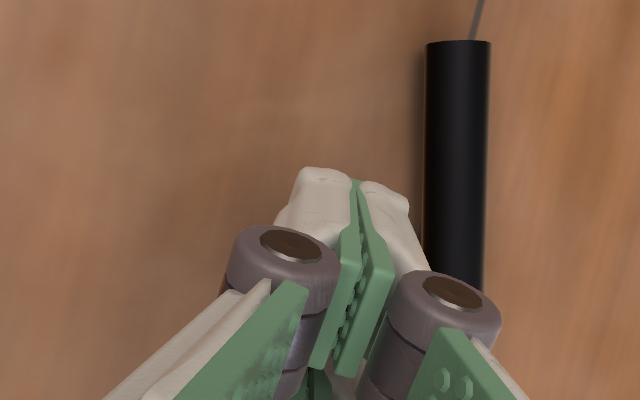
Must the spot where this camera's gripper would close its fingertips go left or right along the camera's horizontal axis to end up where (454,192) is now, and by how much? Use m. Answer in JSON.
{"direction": "right", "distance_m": 0.036}

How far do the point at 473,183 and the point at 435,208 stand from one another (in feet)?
0.04

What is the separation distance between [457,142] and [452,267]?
34 mm

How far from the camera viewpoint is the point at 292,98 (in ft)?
0.53

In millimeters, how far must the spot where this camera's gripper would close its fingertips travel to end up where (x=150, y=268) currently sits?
50

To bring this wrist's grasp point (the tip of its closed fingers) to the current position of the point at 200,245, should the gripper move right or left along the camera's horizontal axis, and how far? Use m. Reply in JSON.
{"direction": "left", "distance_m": 0.031}

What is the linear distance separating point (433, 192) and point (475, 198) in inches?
0.44

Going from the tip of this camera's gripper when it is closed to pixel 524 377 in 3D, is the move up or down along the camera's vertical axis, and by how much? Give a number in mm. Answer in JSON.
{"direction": "down", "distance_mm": 35}

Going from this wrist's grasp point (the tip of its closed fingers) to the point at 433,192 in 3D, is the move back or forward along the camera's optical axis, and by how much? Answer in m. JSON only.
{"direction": "forward", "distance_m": 0.039}

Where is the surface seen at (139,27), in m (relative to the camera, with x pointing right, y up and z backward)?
(-0.043, 0.042, -0.146)

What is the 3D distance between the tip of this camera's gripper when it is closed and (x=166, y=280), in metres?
0.05

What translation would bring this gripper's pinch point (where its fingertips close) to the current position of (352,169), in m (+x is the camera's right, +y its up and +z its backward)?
(0.009, 0.031, -0.042)

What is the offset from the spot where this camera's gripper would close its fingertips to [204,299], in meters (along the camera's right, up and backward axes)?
(-0.030, -0.003, -0.032)

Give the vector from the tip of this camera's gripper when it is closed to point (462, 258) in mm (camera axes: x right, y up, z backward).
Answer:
(39, 7, -37)

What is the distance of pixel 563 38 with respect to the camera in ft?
0.62

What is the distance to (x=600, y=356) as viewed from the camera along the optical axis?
209 millimetres

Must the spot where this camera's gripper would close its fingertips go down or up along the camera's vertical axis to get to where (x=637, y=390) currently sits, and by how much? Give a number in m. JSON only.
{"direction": "down", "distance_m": 0.045}

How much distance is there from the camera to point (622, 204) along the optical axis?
205 millimetres

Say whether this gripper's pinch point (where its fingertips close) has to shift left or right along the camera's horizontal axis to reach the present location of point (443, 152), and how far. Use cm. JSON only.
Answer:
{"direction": "right", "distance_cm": 3.3}

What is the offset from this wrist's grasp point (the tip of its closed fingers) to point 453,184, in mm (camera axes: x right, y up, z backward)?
(36, 27, -36)
